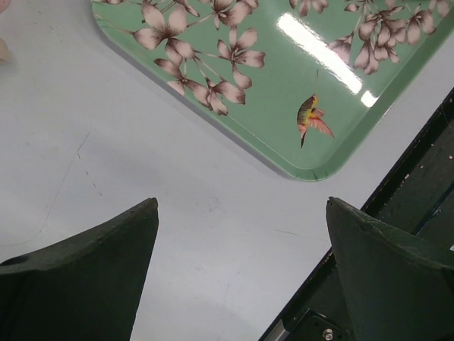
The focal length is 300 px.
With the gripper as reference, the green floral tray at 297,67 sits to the right.
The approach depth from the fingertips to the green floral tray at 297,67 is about 202 mm.
